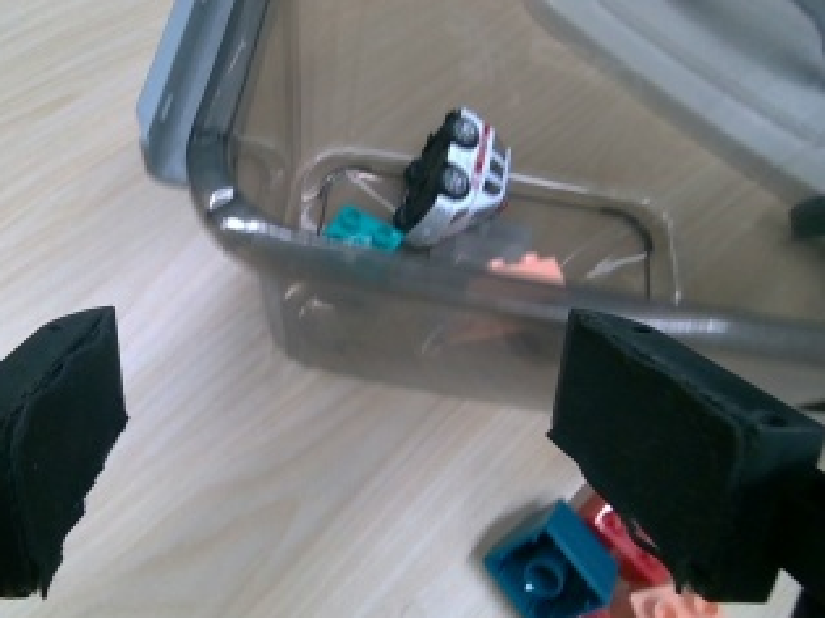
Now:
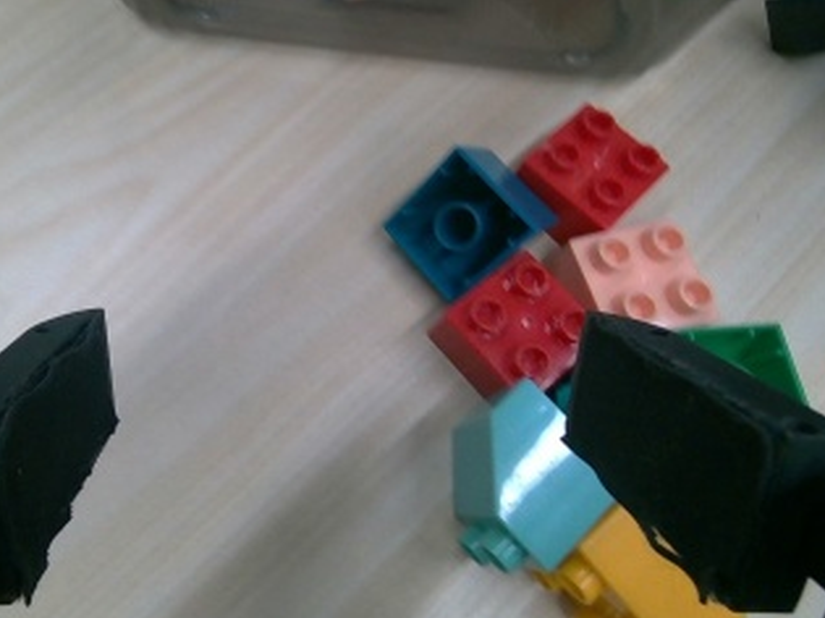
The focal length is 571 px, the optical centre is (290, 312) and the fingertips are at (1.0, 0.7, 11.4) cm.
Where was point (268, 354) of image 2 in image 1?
out of view
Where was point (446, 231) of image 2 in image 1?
[533, 578]
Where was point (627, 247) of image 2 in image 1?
[675, 612]
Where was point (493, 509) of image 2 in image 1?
out of view
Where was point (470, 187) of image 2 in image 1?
[551, 551]
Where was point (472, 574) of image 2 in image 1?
out of view
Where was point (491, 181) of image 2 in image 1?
[568, 554]
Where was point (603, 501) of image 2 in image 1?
out of view
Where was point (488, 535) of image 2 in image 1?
out of view
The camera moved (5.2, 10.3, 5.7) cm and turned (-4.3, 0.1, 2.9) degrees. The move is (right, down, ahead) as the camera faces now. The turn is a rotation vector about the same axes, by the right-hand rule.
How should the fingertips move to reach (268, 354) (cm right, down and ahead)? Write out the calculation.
In image 1: out of view, so can't triangulate
Depth ≈ 16.7 cm
Right of the camera = (x − centre x) × depth ÷ focal length = (268 − 290) × 16.7 ÷ 571 = -0.6 cm
Down from the camera = (y − centre y) × depth ÷ focal length = (354 − 312) × 16.7 ÷ 571 = 1.2 cm
Offset = (right, down, depth) − fingertips = (-0.6, 1.2, 16.7) − (1.0, 0.7, 11.4) = (-1.6, 0.5, 5.3) cm
If I closed now, would that point be between the fingertips? no
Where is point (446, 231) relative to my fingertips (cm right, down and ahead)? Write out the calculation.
In image 1: (533, 578)
Lens distortion: small
Without the rotation = (533, 578) rotated by (4.3, -0.1, -2.9) degrees = (536, 515)
Shift in y = 515 − 231 = 284 px
Pixels from centre = 515 − 312 = 203 px
Depth = (focal length × move down − pixels from centre × move ahead) ÷ shift = (571 × 10.3 − 203 × 5.7) ÷ 284 = (5881.3 − 1157.1) ÷ 284 = 4724.2 ÷ 284 = 16.6 cm
Right of the camera = (x − centre x) × depth ÷ focal length = (446 − 290) × 16.6 ÷ 571 = 4.5 cm
Down from the camera = (y − centre y) × depth ÷ focal length = (231 − 312) × 16.6 ÷ 571 = -2.4 cm
Offset = (right, down, depth) − fingertips = (4.5, -2.4, 16.6) − (1.0, 0.7, 11.4) = (3.5, -3.1, 5.2) cm
If I closed now, would that point be between the fingertips? no
